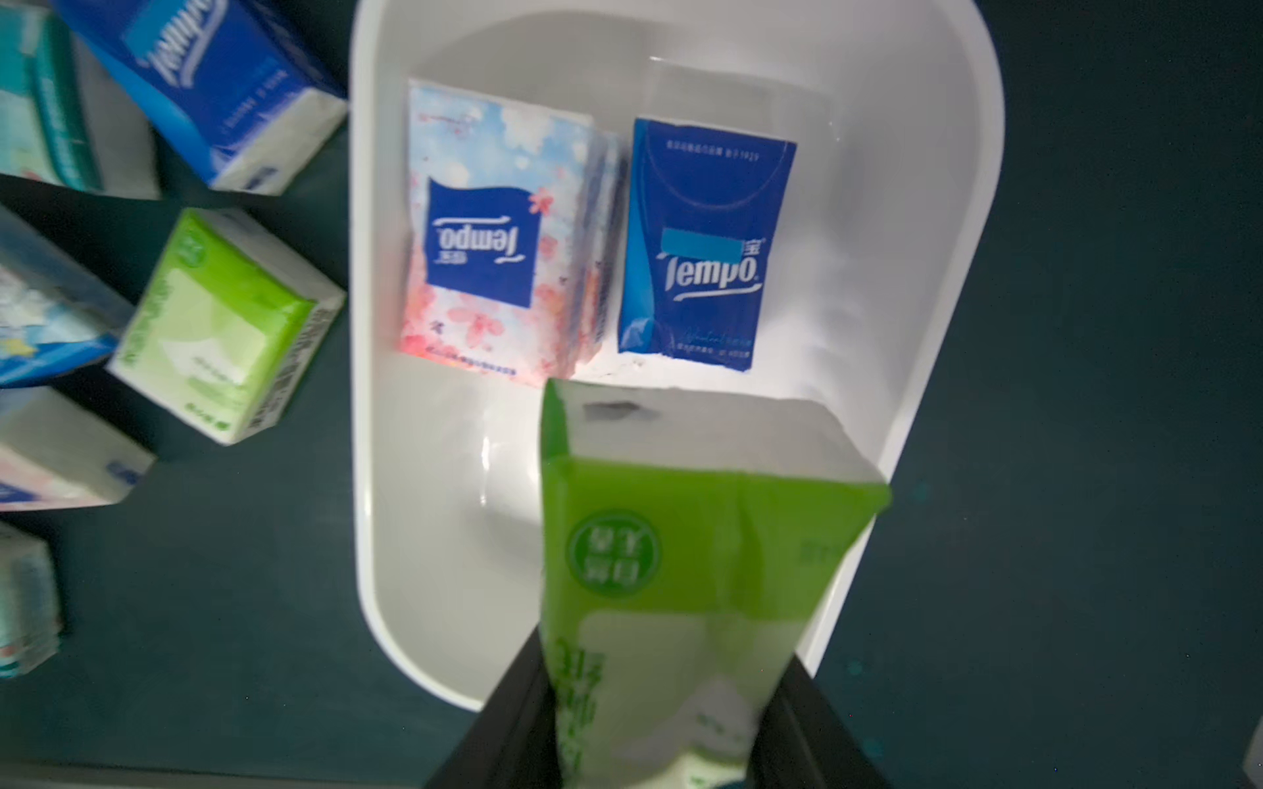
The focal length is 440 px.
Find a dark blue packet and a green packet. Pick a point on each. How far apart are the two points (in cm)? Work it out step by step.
Dark blue packet: at (704, 246), depth ≈ 14.0 cm
Green packet: at (684, 546), depth ≈ 5.3 cm
Offset across the image ≈ 6.1 cm
Depth offset = 14.0 - 5.3 = 8.7 cm
Total distance = √(offset across the image² + depth offset²) = √(6.1² + 8.7²) = 10.6 cm
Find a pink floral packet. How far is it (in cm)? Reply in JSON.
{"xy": [499, 232], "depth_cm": 13.0}
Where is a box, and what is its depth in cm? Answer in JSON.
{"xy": [983, 205], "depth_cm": 11.5}
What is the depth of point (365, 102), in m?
0.120
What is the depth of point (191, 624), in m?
0.254
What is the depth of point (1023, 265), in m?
0.184
